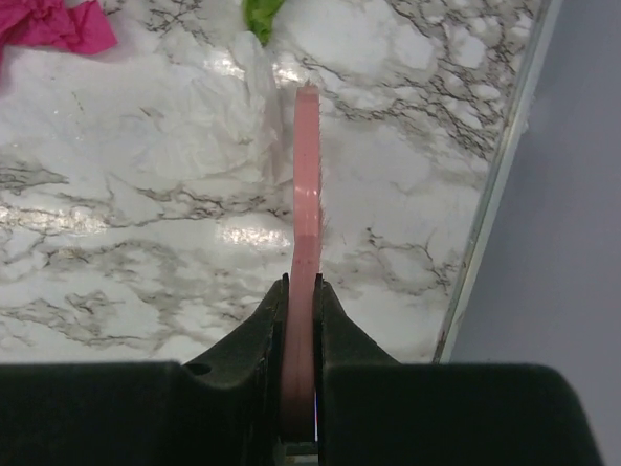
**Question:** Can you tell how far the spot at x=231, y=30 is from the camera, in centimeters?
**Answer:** approx. 25.1 centimetres

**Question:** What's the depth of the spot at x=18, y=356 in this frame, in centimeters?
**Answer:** approx. 28.4 centimetres

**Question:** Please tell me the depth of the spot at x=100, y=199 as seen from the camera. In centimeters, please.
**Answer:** approx. 26.5 centimetres

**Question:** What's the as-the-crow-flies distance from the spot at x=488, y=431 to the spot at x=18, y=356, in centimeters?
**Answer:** approx. 33.4 centimetres

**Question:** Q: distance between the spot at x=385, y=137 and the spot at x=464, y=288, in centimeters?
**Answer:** approx. 15.2 centimetres

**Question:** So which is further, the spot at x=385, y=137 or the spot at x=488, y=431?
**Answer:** the spot at x=385, y=137

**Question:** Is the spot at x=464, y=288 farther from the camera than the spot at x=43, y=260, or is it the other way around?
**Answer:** the spot at x=464, y=288

